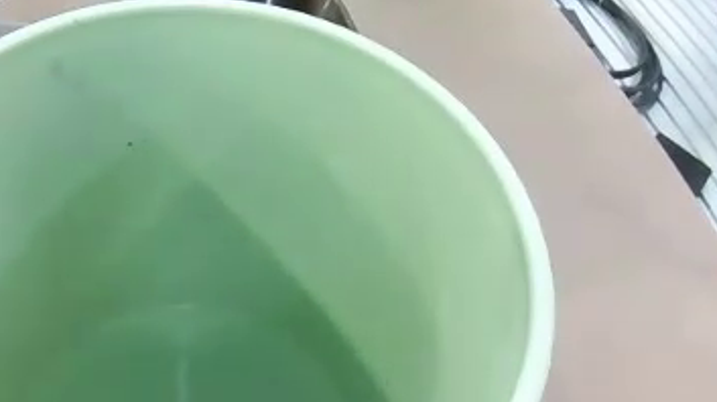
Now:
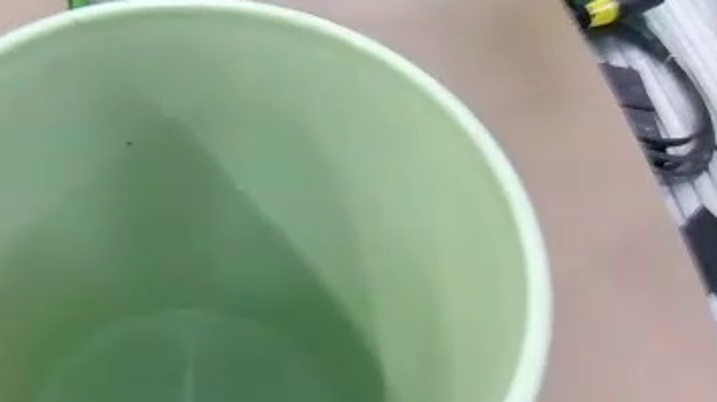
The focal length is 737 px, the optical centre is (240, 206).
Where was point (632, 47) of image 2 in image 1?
out of view
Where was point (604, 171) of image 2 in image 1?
[560, 78]
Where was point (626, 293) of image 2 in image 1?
[608, 195]
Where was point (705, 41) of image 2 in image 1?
out of view
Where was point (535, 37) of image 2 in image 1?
out of view
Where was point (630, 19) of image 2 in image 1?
out of view
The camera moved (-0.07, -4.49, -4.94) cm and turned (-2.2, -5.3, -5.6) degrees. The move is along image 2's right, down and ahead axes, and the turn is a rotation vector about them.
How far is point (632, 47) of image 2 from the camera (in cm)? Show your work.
Match in image 1: out of view, so can't triangulate
Depth by eye ≈ 72.2 cm
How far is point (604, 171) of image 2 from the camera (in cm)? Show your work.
Match in image 1: (560, 78)
Lens distortion: too large to triangulate
Depth by eye ≈ 40.7 cm
